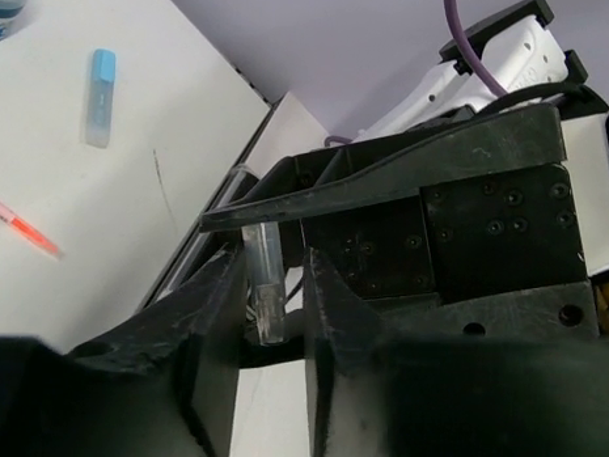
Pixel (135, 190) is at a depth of 0.530 meters.
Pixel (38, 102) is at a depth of 0.484 meters.
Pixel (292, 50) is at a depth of 0.726 meters.
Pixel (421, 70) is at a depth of 0.696 meters.
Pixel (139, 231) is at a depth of 0.518 meters.
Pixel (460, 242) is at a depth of 0.189 meters.
